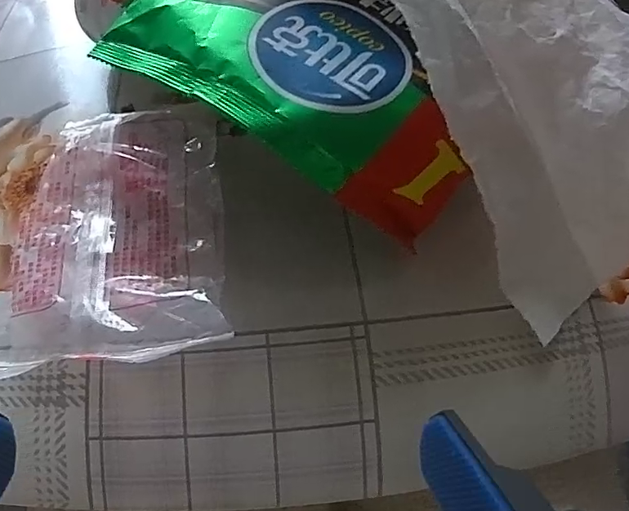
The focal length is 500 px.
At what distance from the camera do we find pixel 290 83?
0.526ft

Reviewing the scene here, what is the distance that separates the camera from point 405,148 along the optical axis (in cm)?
16.5

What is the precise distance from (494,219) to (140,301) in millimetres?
133

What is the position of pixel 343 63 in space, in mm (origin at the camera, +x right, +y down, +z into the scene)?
(12, -66, 166)

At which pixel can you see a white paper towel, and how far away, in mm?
(563,75), 177 mm

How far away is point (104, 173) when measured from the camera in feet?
0.644

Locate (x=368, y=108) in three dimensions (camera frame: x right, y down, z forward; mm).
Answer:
(19, -47, 159)

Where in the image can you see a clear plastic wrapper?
(122, 238)

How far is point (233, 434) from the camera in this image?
0.520 ft

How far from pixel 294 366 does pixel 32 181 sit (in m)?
0.148

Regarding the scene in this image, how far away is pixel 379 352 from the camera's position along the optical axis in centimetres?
17.6

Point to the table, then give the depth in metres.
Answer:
(228, 385), 0.166 metres

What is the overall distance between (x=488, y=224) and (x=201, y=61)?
131 millimetres

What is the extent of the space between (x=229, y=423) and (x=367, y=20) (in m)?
0.154

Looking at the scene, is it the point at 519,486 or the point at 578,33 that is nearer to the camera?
the point at 519,486

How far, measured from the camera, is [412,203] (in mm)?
177

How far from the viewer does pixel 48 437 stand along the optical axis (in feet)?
0.493

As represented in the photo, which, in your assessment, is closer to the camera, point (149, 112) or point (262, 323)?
point (262, 323)

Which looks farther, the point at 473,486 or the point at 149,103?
the point at 149,103

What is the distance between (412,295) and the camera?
0.188 m
